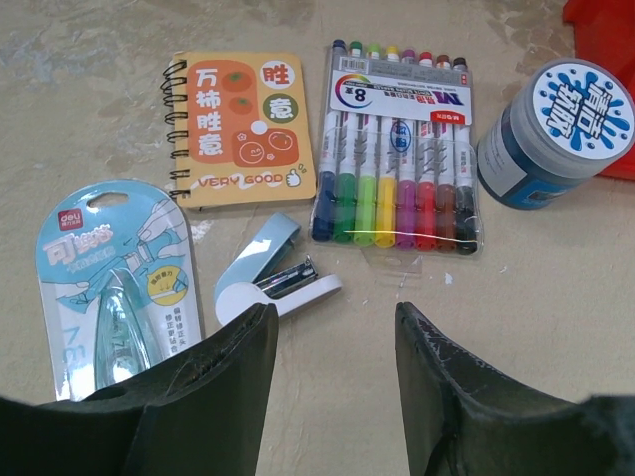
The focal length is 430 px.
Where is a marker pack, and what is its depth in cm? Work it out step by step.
Pixel: (396, 198)
Endpoints: (321, 140), (474, 156)
Apparent size = √((474 − 321)² + (156 − 140)²) = 154 px
Actual size ≈ 9.8 cm
Depth = focal length × actual size / apparent size = 430 × 9.8 / 154 = 27.4 cm
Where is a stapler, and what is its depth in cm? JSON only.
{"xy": [249, 285], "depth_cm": 21.9}
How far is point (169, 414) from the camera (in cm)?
6.2
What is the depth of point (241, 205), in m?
0.26
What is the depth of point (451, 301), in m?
0.26
